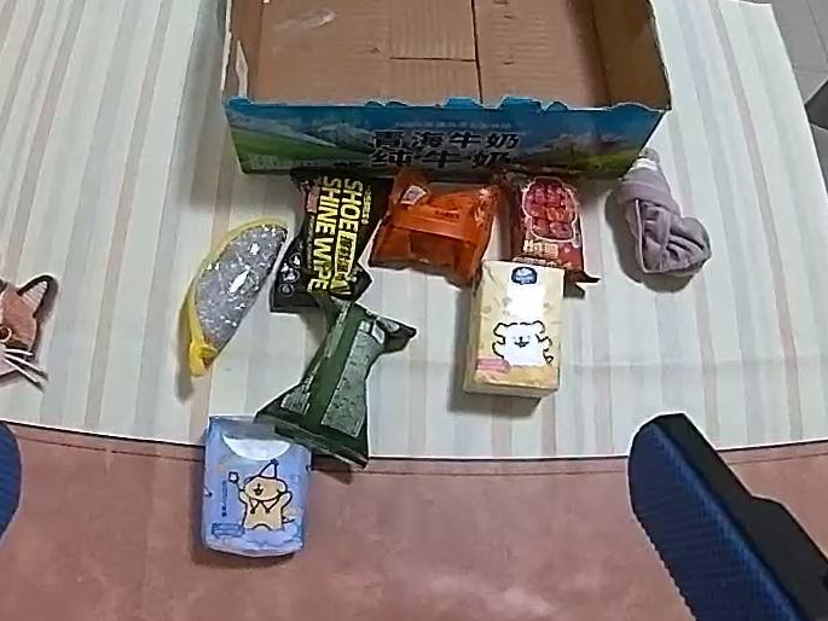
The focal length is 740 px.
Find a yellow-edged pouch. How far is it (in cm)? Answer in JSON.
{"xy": [229, 290], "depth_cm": 52.4}
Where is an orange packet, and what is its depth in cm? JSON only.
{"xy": [434, 221], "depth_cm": 53.4}
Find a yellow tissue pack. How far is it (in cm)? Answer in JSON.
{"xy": [511, 343], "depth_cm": 48.7}
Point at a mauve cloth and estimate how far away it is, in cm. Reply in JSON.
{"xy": [659, 237], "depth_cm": 52.7}
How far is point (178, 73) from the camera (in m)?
0.647
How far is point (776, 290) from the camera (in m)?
0.538
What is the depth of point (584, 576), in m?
0.450
